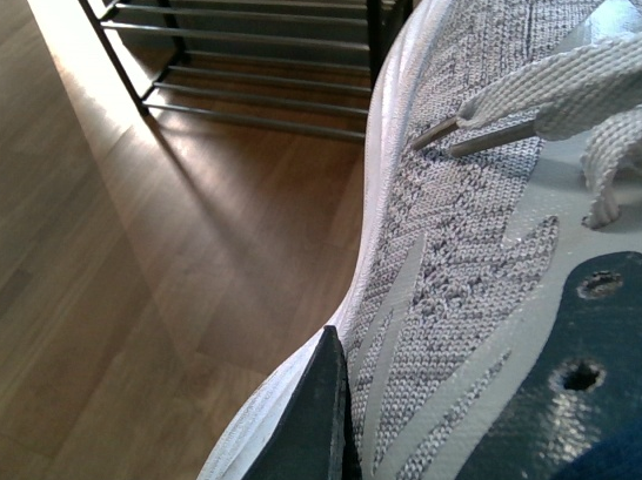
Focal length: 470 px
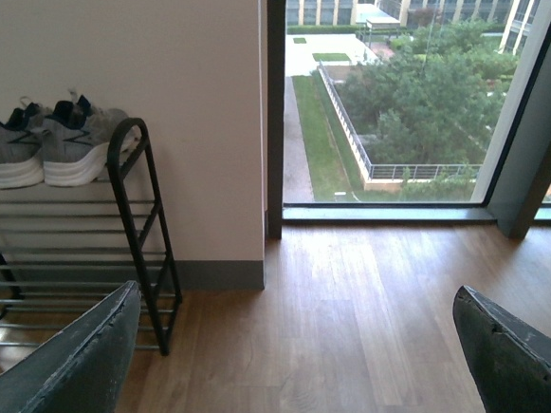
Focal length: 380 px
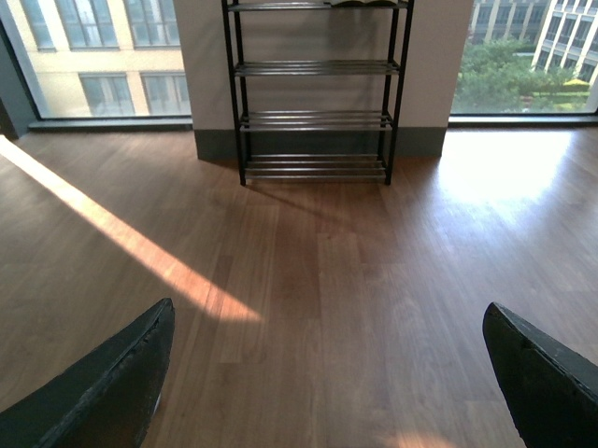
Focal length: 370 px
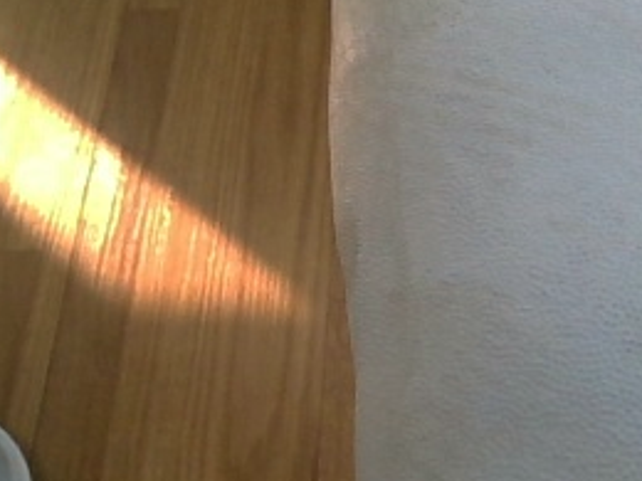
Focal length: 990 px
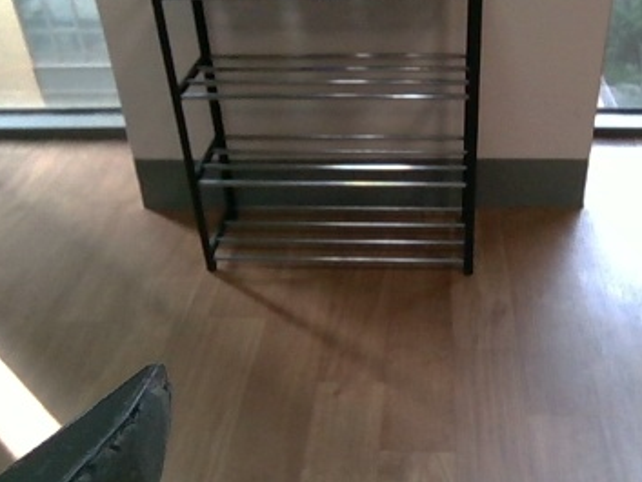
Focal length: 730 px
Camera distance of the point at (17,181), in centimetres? It's 174.5 centimetres away.
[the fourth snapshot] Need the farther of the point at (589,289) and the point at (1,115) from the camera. The point at (1,115) is further away.
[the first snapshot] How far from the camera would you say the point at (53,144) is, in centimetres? 98.3 centimetres from the camera.
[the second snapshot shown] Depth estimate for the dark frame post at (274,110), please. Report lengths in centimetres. The camera is 107.5 centimetres from the dark frame post at (274,110).
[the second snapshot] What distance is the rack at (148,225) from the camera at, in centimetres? Maybe 81.2 centimetres.
